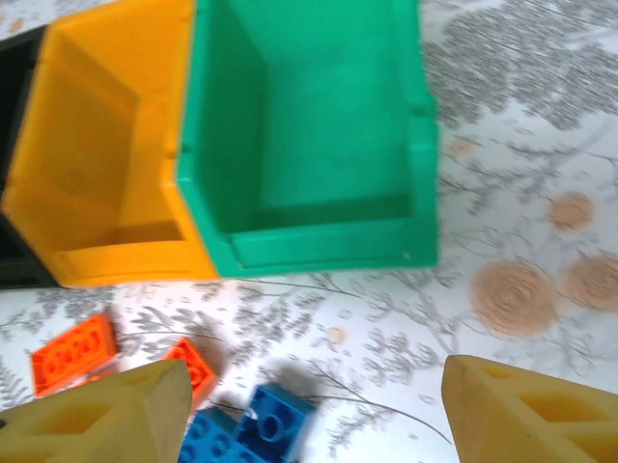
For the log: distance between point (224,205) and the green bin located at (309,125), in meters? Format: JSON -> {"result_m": 0.09}
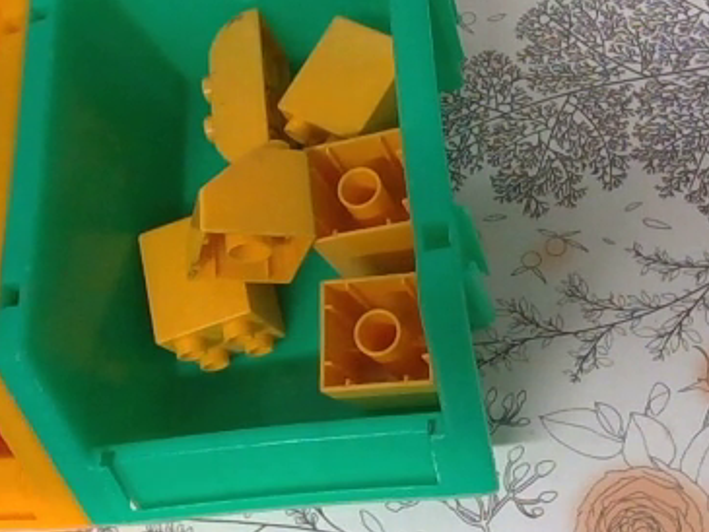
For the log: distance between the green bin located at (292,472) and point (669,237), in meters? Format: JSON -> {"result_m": 0.14}
